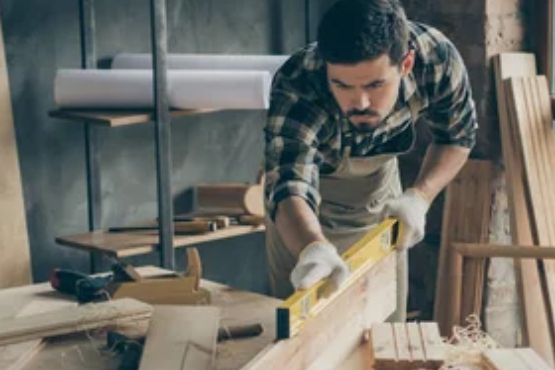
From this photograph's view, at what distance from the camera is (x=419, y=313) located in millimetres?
5635

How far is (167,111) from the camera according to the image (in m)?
4.87

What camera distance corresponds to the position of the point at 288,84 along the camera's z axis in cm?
383

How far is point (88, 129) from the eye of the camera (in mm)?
5065

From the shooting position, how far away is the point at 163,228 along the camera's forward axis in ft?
16.1

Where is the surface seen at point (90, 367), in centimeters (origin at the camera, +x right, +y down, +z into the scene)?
(-41, 40, 339)

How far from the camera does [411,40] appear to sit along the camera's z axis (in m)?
3.90

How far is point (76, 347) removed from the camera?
3533 mm

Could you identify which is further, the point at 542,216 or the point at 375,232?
the point at 542,216

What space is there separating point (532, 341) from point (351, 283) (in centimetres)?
208

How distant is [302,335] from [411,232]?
2.53 feet

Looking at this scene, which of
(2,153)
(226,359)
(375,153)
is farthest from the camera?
(2,153)

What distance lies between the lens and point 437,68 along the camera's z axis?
400cm

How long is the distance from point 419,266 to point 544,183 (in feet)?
1.99

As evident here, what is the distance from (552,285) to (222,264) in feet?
3.96

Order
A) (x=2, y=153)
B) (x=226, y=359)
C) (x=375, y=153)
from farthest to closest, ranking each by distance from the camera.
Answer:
1. (x=2, y=153)
2. (x=375, y=153)
3. (x=226, y=359)

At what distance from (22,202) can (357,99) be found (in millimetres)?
1841

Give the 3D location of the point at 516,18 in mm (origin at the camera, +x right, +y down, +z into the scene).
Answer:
(839, -584, 5474)

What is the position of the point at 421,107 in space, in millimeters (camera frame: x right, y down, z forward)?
(378, -203, 4085)

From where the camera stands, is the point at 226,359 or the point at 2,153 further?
the point at 2,153

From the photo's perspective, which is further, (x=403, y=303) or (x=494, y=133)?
(x=494, y=133)

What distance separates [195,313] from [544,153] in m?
2.20

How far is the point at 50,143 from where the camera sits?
204 inches
